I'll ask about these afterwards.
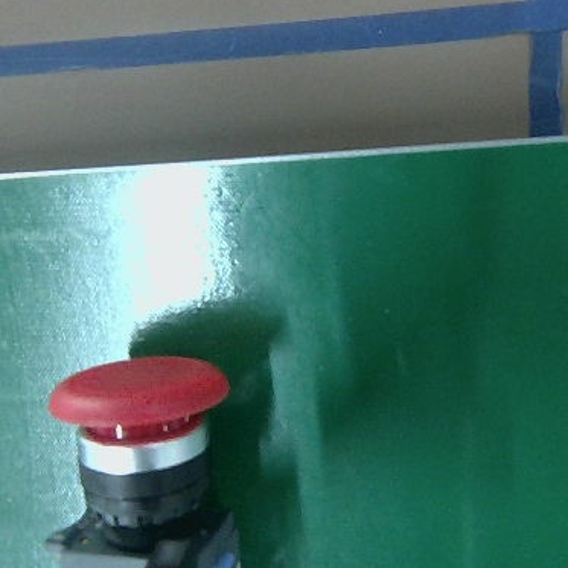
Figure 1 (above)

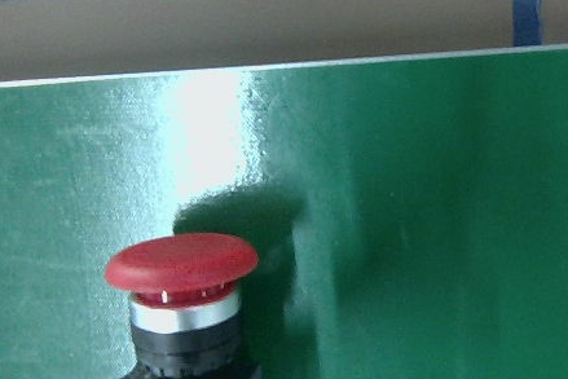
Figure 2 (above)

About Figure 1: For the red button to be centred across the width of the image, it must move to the right.
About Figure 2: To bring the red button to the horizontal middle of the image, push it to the right.
